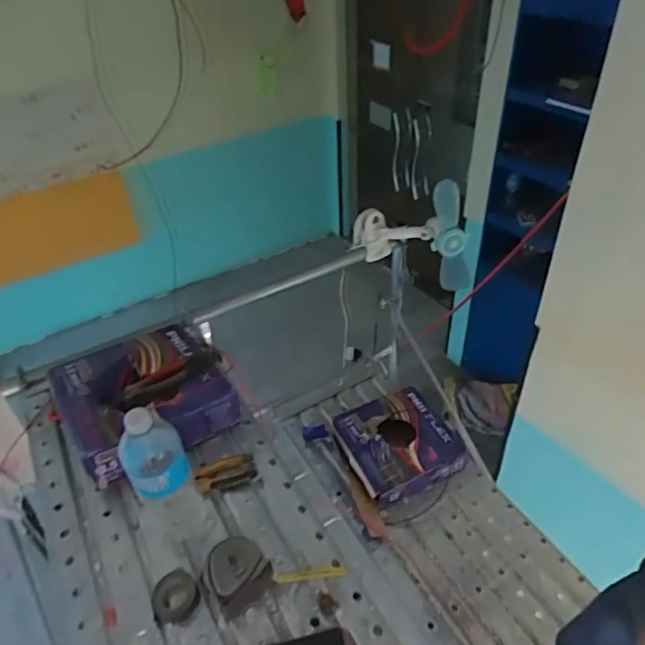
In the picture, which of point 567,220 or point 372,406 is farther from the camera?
point 372,406

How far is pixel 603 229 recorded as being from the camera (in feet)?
4.015

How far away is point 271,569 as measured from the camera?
719 mm

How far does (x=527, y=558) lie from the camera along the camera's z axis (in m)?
1.163

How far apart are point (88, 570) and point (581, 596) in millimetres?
981

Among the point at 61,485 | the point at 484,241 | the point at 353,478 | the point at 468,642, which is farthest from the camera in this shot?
the point at 484,241

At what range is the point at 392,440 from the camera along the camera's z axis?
131.5cm

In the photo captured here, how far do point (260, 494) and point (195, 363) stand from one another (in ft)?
0.874

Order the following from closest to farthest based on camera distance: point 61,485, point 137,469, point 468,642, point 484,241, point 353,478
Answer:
point 137,469 < point 61,485 < point 468,642 < point 353,478 < point 484,241

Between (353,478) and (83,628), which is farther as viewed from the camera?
(353,478)

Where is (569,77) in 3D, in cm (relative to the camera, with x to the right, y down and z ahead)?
(105.4, -104.5, 221.7)

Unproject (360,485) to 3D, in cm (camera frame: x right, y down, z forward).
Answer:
(9.6, 41.0, 130.6)

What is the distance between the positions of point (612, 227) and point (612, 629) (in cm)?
85.7

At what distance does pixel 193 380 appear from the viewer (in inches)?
36.96

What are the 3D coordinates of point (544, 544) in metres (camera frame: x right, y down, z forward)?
(0.505, 0.506, 1.182)

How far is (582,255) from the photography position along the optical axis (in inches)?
49.71

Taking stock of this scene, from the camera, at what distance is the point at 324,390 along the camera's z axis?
61.39 inches

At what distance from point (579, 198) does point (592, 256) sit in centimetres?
14.6

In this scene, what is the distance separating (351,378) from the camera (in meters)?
1.586

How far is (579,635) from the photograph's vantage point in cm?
84.5

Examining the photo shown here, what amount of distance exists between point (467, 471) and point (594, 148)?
2.737 feet

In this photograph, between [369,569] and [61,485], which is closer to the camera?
[61,485]

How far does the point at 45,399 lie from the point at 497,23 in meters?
1.921
